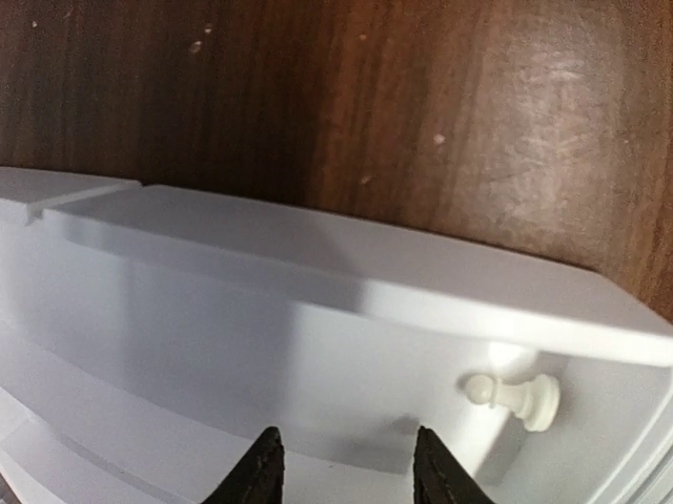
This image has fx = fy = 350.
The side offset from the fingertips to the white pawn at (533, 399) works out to 0.05 meters to the right.
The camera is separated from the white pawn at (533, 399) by 0.08 meters.
